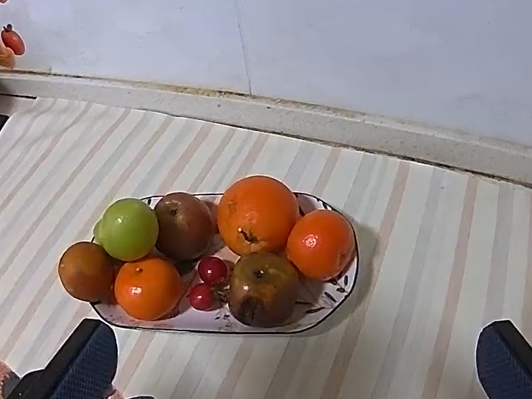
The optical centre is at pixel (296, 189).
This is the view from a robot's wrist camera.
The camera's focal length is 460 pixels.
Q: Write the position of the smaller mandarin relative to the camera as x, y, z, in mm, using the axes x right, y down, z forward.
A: (22, 42, 385)
